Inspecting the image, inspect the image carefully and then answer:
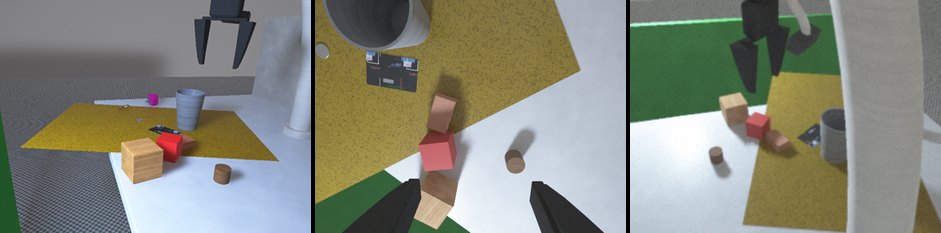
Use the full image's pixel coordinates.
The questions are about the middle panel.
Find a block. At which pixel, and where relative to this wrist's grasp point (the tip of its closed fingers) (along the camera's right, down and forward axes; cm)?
(441,113), offset (-5.0, -5.0, 18.6)

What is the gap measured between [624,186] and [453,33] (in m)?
0.415

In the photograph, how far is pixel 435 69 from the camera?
294 millimetres

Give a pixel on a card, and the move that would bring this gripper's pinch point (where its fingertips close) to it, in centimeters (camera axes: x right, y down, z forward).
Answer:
(392, 72), offset (-13.3, -11.9, 18.9)

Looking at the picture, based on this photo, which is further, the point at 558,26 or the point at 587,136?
the point at 587,136

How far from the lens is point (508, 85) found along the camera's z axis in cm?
29.6

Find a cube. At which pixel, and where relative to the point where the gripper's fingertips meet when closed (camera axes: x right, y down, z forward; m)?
(436, 198), offset (-0.059, 0.091, 0.187)

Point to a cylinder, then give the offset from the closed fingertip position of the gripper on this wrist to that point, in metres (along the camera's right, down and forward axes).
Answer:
(514,162), offset (0.072, 0.032, 0.196)

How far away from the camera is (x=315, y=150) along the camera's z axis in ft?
1.163

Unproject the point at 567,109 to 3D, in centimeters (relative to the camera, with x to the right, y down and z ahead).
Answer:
(16.3, -1.2, 30.3)

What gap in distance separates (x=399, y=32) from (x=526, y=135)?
267 millimetres

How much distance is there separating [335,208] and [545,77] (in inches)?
27.34

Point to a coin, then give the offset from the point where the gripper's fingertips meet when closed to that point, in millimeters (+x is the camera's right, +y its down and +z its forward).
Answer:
(322, 50), offset (-244, -151, 184)

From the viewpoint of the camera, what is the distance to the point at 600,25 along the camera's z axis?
263mm

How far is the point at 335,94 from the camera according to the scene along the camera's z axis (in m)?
0.317

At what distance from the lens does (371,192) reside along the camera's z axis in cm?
67.7

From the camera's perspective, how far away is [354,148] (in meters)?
0.348

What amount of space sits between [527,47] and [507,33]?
0.126 feet

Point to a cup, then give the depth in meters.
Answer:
(379, 22), 0.246 meters

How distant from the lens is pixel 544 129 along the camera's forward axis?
31.5 cm

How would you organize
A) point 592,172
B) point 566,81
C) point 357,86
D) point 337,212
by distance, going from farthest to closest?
1. point 337,212
2. point 592,172
3. point 357,86
4. point 566,81

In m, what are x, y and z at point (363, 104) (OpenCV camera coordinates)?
(-0.189, -0.022, 0.320)

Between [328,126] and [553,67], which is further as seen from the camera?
[328,126]
